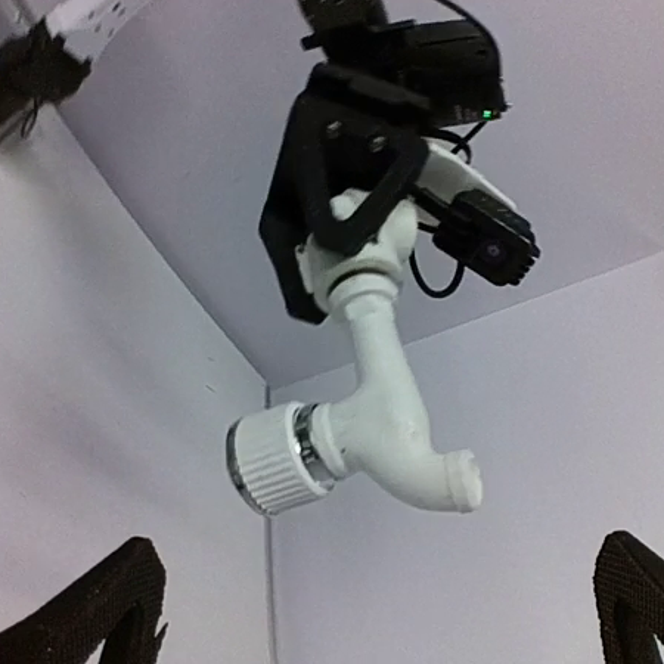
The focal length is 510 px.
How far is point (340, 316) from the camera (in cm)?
19.8
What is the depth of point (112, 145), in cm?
68.4
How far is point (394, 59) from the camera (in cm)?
30.2
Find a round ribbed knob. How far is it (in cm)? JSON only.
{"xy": [270, 453], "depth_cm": 16.0}
